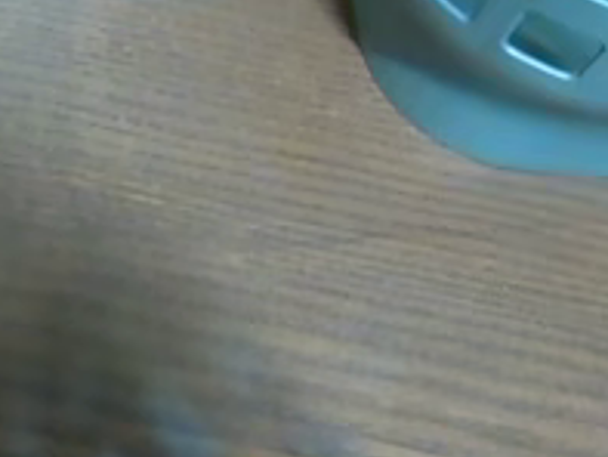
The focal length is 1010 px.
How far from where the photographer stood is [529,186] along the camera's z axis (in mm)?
278

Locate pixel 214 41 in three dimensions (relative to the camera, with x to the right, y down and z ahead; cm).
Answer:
(-2.4, -5.0, 26.8)

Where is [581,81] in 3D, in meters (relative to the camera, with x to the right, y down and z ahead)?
(0.063, -0.035, 0.255)

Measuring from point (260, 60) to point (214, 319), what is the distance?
79 mm

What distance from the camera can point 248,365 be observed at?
0.222 m

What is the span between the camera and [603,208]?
282 mm

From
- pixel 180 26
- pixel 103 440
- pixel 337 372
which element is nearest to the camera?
pixel 103 440

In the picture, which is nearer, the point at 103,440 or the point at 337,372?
the point at 103,440

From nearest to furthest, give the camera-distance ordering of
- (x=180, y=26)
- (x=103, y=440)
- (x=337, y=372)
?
(x=103, y=440) → (x=337, y=372) → (x=180, y=26)

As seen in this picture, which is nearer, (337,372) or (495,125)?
(337,372)

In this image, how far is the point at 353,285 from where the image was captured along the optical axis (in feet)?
0.795

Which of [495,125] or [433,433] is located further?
[495,125]

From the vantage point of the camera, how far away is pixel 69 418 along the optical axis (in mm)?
201

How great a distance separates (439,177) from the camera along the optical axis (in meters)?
0.269

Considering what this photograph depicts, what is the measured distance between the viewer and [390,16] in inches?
10.45

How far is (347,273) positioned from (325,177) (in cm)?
2.7

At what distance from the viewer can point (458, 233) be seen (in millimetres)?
262

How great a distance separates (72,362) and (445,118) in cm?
11.9

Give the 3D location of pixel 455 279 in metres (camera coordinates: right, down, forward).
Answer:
(0.034, 0.012, 0.254)

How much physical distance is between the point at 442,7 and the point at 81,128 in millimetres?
89

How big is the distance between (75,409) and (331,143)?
99 millimetres

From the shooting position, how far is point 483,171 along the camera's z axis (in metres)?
0.275

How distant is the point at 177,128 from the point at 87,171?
1.08 inches
